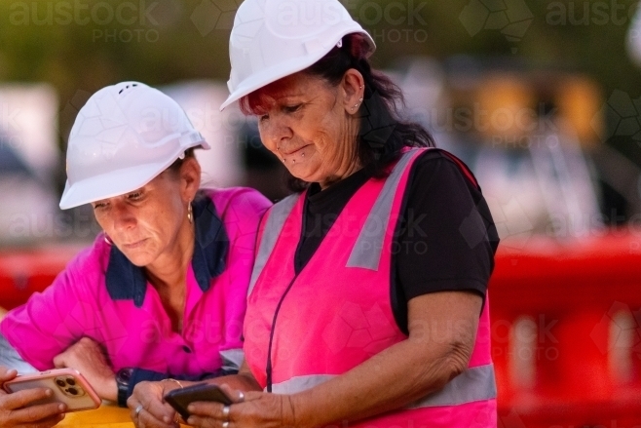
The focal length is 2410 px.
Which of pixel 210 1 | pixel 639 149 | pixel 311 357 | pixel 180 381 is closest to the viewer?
pixel 311 357

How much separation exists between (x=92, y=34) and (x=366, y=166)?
64.0 meters

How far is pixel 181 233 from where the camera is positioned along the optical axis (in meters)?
6.62

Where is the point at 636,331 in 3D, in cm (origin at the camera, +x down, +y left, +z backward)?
(68, -182, -1393)

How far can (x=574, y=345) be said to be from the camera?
13.1 metres

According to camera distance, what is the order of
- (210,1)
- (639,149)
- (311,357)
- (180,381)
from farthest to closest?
(210,1), (639,149), (180,381), (311,357)

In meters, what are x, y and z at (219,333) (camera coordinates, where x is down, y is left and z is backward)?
(0.33, 0.28, -6.58)

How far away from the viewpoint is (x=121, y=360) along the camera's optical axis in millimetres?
6687

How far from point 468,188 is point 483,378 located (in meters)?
0.41

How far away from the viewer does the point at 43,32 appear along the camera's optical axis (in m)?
67.1

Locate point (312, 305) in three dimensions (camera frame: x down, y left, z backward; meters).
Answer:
(0.20, 0.02, -5.28)

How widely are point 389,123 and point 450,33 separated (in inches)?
2747

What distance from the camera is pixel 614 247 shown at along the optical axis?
521 inches

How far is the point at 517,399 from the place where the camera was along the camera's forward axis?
1259 cm

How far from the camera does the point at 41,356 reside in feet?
21.5

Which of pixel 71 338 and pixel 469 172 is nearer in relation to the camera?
pixel 469 172

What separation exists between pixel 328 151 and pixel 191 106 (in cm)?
4058

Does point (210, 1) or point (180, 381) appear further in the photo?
point (210, 1)

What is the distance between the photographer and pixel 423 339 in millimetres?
4953

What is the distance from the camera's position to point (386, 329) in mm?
5159

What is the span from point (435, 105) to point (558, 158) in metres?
2.69

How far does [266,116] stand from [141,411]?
76cm

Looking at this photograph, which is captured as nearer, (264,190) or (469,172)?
(469,172)
